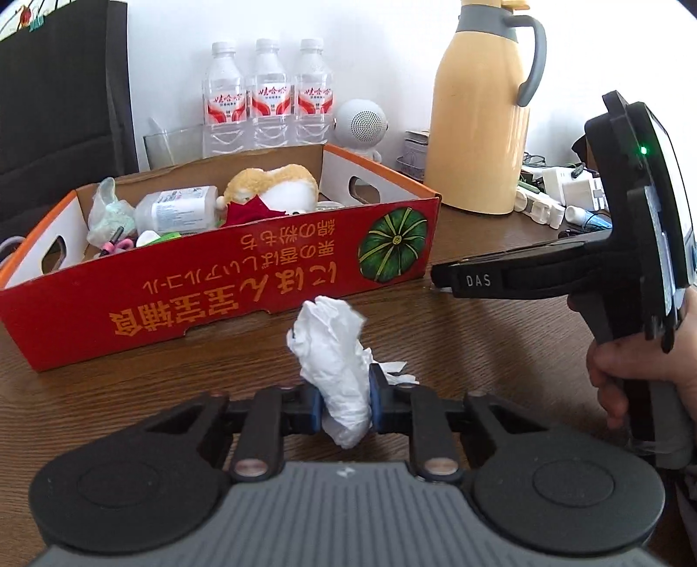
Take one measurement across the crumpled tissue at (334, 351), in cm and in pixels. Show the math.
Actual size ≈ 5.1 cm
Endpoints: (313, 302), (368, 429)
Size in the image = sqrt((368 - 313)^2 + (429 - 302)^2) = 138 px
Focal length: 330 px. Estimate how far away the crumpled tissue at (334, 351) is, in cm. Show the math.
Distance = focal length * actual size / size in the image = 330 * 5.1 / 138 = 12.2 cm
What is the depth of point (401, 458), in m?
0.14
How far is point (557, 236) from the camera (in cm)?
36.9
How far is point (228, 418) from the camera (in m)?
0.09
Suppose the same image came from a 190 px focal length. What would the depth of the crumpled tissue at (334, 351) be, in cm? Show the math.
Distance = focal length * actual size / size in the image = 190 * 5.1 / 138 = 7.0 cm
